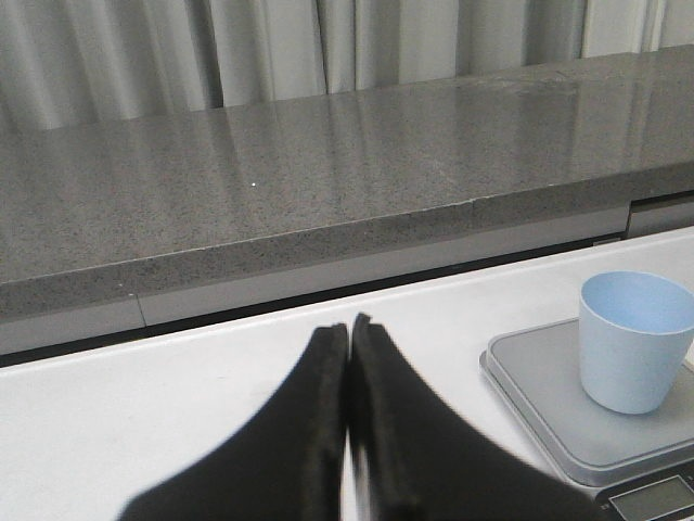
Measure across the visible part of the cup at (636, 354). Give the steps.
Physical span ≈ 10.1 cm
Opposite edges: (636, 271), (636, 414)
Span in the image = 414 − 271 = 143 px
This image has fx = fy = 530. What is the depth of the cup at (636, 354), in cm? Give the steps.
Depth = focal length × physical span / span in the image = 530 × 10.1 / 143 = 37.4 cm
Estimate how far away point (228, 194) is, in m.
0.664
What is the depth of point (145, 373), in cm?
52.3
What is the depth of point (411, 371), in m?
0.095
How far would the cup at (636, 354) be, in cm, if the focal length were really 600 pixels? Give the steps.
Depth = focal length × physical span / span in the image = 600 × 10.1 / 143 = 42.4 cm
